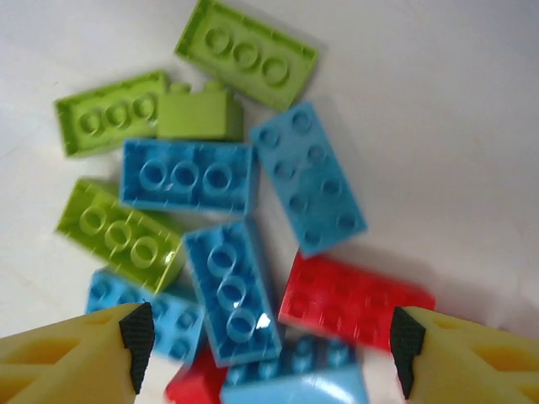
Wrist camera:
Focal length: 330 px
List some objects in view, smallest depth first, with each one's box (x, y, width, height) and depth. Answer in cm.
1. green toy brick: [157, 81, 86, 60]; 14.1 cm
2. blue toy brick: [221, 337, 147, 67]; 14.2 cm
3. blue toy brick: [249, 102, 117, 156]; 14.8 cm
4. red toy brick: [279, 252, 156, 99]; 15.0 cm
5. red toy brick: [165, 348, 62, 56]; 15.1 cm
6. blue toy brick: [184, 220, 99, 147]; 15.5 cm
7. green toy brick: [175, 0, 143, 110]; 15.7 cm
8. blue toy brick: [120, 139, 139, 76]; 15.9 cm
9. blue toy brick: [86, 269, 119, 95]; 16.0 cm
10. green toy brick: [56, 178, 129, 115]; 16.5 cm
11. green toy brick: [55, 71, 113, 86]; 17.4 cm

